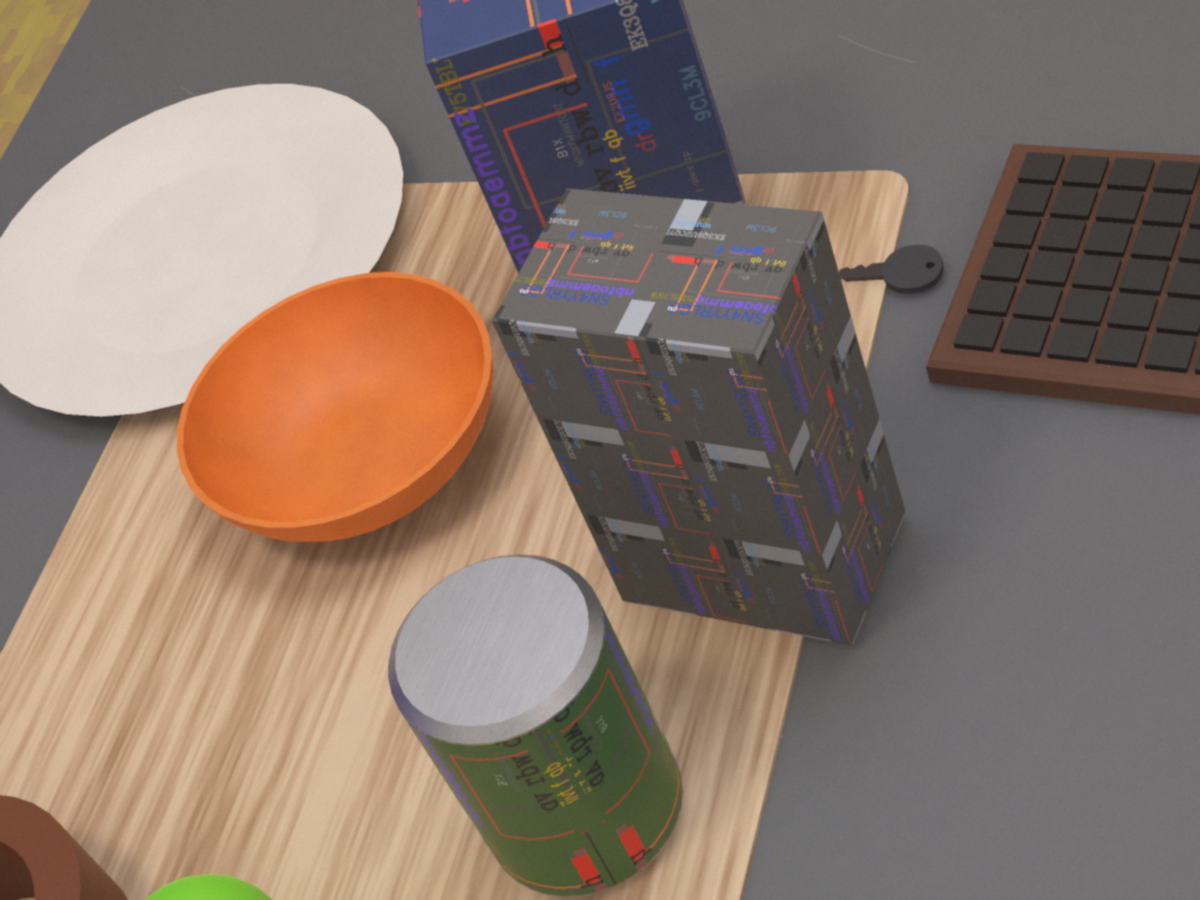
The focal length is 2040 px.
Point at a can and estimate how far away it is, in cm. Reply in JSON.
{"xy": [537, 723], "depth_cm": 64.0}
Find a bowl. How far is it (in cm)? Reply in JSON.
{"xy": [338, 407], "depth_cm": 90.8}
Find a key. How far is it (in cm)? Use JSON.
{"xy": [902, 270], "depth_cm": 86.6}
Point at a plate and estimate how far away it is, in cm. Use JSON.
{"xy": [187, 241], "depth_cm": 101.7}
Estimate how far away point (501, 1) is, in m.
0.79
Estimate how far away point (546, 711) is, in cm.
64.0
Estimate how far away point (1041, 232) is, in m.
0.85
